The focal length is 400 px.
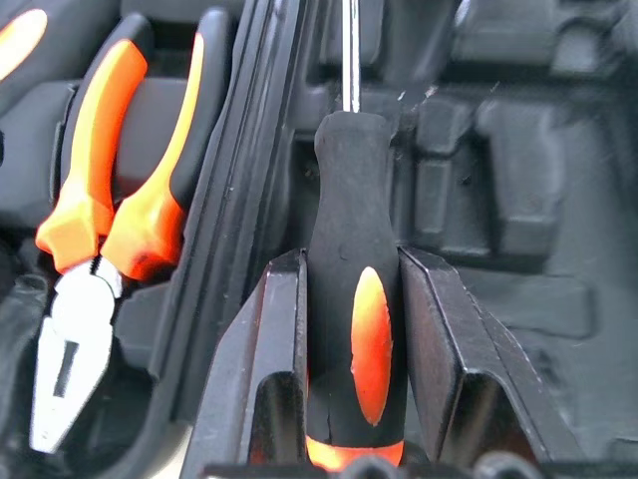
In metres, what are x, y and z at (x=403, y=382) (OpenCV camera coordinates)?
(0.017, 0.028, 0.078)

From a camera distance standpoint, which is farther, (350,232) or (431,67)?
(431,67)

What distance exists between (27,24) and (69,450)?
0.151 meters

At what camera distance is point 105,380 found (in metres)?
0.107

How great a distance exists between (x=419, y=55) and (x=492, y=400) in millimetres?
116

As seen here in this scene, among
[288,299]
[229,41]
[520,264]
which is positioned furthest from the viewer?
[229,41]

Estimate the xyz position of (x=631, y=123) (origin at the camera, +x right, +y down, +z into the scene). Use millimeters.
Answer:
(104, -40, 128)

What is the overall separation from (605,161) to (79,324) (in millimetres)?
169

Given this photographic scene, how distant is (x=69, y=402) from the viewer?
10.4 cm

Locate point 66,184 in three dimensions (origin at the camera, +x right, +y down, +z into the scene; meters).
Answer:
(-0.079, -0.018, 0.122)

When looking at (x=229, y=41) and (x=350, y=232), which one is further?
(x=229, y=41)

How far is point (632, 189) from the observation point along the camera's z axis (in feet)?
0.399

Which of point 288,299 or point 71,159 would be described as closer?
point 288,299

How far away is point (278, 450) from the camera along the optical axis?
0.060 metres

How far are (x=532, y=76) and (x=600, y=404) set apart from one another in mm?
106

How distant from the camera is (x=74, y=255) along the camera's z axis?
4.53 inches

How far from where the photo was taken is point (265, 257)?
113 mm

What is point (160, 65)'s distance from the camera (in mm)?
150

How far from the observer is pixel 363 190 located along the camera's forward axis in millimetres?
87

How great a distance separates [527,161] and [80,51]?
0.529ft

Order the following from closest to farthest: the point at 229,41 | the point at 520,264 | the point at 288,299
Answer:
the point at 288,299
the point at 520,264
the point at 229,41

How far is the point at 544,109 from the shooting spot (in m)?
0.122

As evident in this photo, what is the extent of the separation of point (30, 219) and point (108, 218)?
28 millimetres
